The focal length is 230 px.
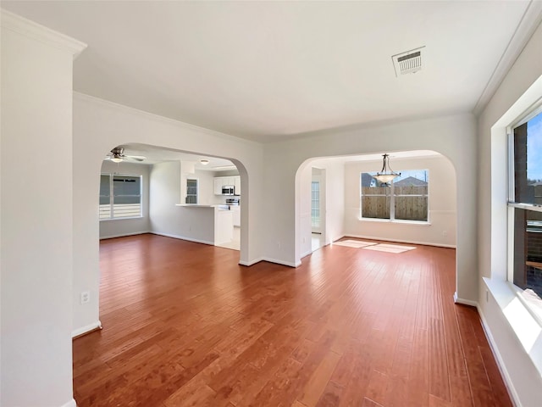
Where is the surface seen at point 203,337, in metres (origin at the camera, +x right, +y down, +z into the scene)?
(-0.70, 1.40, 2.41)

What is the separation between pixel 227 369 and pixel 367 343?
1388 mm

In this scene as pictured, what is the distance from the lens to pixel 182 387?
1.77 m

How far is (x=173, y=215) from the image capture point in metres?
7.86

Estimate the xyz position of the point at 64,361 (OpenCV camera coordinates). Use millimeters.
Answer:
(-1369, 1048, 1529)

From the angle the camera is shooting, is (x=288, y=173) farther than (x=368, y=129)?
Yes

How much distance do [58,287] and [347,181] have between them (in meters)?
7.73

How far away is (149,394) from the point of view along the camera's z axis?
1.71 m

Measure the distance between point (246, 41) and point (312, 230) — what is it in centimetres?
754

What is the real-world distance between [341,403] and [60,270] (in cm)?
214

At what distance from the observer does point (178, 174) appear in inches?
302

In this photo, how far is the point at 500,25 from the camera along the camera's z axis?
1.43 m

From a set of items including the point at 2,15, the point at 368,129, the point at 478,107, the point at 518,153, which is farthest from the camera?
the point at 368,129

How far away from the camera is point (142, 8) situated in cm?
131

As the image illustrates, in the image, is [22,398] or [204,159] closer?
[22,398]

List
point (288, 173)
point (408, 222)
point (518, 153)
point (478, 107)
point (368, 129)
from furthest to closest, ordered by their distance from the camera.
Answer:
point (408, 222)
point (288, 173)
point (368, 129)
point (478, 107)
point (518, 153)

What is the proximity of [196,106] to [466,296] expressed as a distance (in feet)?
14.0

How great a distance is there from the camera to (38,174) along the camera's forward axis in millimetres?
1430

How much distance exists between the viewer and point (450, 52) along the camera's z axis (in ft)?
5.59

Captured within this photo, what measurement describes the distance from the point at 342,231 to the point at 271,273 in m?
4.33

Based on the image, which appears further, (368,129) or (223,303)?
(368,129)

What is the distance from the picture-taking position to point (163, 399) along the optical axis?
1.67 meters

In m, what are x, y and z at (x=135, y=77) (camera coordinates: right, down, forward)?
(-1.24, -1.15, 2.11)
